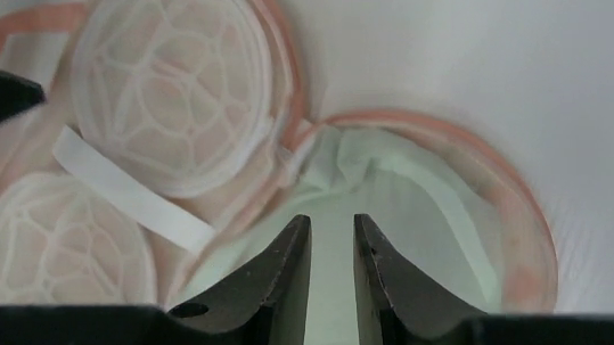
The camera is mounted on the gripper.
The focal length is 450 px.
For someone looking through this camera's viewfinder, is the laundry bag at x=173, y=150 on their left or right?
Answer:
left
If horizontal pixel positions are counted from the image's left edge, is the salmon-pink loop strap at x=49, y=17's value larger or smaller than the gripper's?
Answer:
smaller
